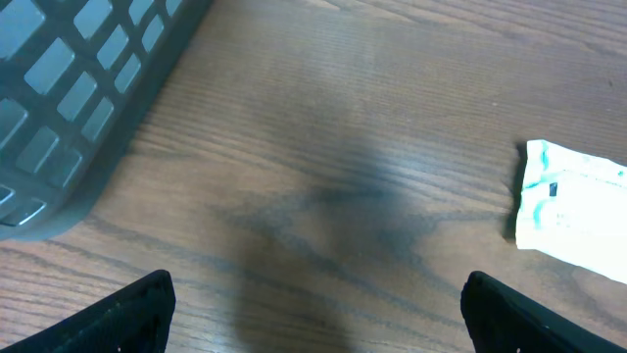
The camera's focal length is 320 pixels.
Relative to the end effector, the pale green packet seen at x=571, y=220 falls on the right.
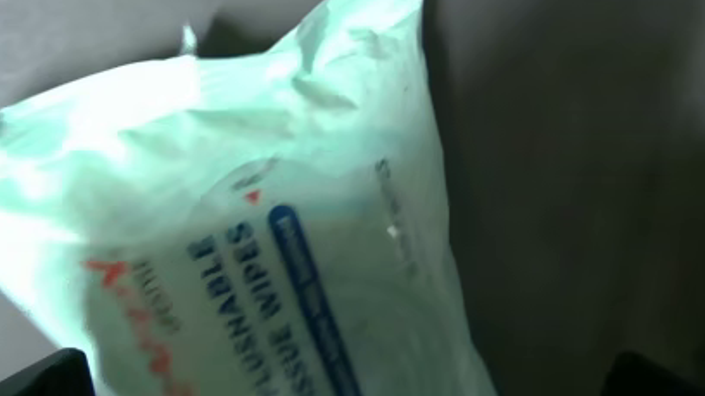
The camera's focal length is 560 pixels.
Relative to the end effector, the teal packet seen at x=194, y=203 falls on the left.
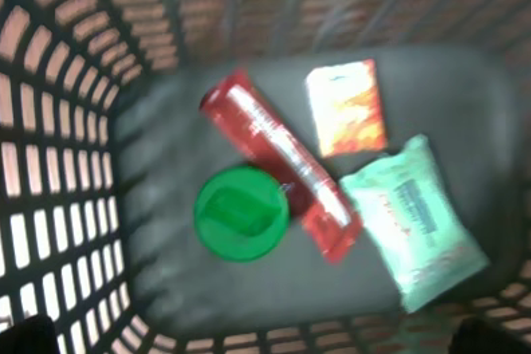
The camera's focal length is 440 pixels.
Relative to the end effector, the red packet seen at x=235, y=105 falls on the left.
